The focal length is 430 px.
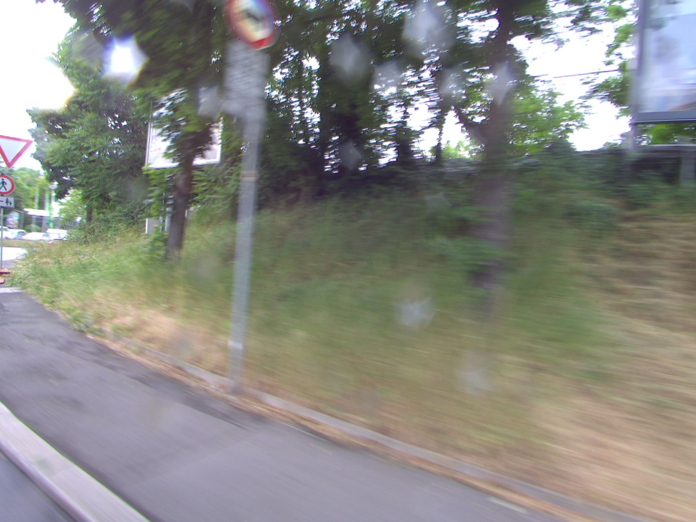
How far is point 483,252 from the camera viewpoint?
4520mm

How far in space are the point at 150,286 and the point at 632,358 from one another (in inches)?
270

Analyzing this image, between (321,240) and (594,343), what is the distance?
5.25 meters

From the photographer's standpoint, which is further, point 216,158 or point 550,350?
point 216,158

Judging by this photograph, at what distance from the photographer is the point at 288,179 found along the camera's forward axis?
12384mm

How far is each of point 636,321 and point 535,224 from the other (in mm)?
2181

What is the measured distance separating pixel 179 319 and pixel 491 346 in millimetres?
4384

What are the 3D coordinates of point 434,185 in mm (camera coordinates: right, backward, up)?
(1707, -8626, 1449)

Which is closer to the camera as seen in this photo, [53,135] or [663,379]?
[663,379]

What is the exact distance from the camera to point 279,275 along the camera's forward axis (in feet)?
24.7

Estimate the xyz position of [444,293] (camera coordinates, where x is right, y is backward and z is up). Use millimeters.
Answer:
(1164, -5231, -384)

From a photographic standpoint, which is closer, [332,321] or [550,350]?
[550,350]

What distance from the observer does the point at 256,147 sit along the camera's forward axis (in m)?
4.59

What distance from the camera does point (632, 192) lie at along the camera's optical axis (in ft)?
26.1

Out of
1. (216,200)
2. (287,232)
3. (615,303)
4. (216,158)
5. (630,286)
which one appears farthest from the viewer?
(216,158)

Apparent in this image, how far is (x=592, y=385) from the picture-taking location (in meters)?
3.96

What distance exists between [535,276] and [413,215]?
12.9ft

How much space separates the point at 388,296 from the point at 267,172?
7617 millimetres

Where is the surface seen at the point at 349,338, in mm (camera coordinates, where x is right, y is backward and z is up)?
(8, -4587, -802)

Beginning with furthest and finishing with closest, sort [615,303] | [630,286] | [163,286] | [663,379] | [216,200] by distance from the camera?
1. [216,200]
2. [163,286]
3. [630,286]
4. [615,303]
5. [663,379]

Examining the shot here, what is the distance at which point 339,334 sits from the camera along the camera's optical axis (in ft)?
16.3

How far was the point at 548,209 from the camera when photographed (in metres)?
7.94

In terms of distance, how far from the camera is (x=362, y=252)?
7996mm
